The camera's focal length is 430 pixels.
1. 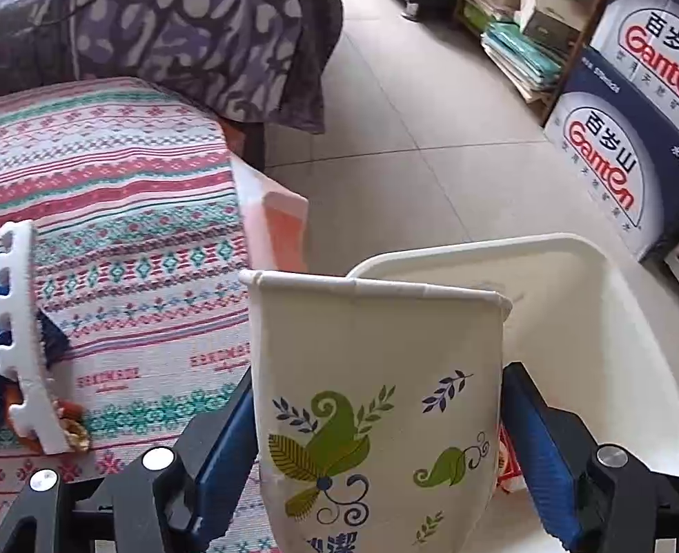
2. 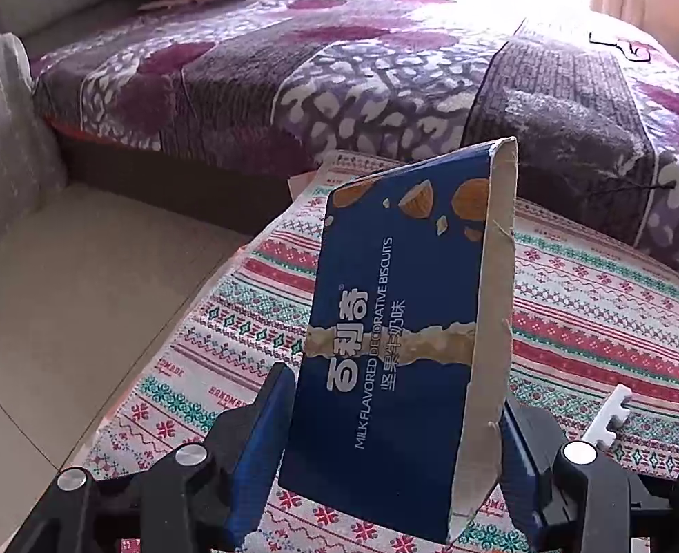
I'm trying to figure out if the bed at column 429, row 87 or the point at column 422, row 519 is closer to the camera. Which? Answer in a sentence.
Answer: I'd say the point at column 422, row 519.
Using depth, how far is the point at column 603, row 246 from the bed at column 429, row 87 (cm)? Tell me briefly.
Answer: About 31.7 cm.
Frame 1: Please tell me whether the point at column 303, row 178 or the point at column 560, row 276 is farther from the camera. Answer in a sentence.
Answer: The point at column 303, row 178, it's more distant.
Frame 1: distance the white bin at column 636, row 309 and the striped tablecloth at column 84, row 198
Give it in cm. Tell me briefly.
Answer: Straight line: 41.7 cm.
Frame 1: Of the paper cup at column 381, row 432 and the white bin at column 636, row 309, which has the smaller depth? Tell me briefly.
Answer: Closer: the paper cup
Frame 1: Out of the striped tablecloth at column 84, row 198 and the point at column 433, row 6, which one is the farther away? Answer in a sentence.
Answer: The farther one is the point at column 433, row 6.
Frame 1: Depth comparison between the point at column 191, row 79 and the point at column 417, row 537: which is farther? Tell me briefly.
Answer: Looks like the point at column 191, row 79.
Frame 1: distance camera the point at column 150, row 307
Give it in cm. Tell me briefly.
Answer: Roughly 23.1 cm.
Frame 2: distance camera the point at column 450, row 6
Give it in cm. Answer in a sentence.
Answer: The point at column 450, row 6 sits about 104.8 cm away.
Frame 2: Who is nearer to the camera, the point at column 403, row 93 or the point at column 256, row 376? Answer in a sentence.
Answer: The point at column 256, row 376 is nearer the lens.
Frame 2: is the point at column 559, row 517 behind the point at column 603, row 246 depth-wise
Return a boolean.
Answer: False
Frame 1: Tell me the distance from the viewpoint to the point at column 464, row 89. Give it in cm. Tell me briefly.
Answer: 87.4 cm.
